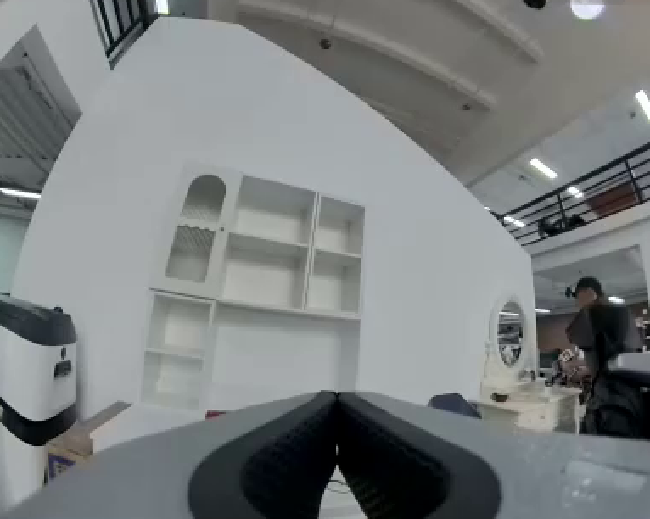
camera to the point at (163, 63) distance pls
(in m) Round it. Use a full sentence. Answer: The point at (163, 63) appears at a camera distance of 1.6 metres.
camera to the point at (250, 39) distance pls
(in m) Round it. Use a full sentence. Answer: The point at (250, 39) appears at a camera distance of 1.9 metres.
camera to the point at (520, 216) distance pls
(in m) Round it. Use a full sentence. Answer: The point at (520, 216) appears at a camera distance of 4.9 metres.
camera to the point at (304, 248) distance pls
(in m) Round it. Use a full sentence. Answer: The point at (304, 248) appears at a camera distance of 1.3 metres.
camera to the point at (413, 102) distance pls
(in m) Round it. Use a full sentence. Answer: The point at (413, 102) appears at a camera distance of 4.9 metres.
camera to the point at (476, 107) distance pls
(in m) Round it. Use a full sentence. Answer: The point at (476, 107) appears at a camera distance of 5.0 metres.
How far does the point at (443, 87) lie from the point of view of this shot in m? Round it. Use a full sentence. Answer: From the viewpoint of this photo, the point at (443, 87) is 4.8 metres away.
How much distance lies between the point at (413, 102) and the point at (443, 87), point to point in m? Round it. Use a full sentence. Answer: Measured in 3D, the distance from the point at (413, 102) to the point at (443, 87) is 0.8 metres.
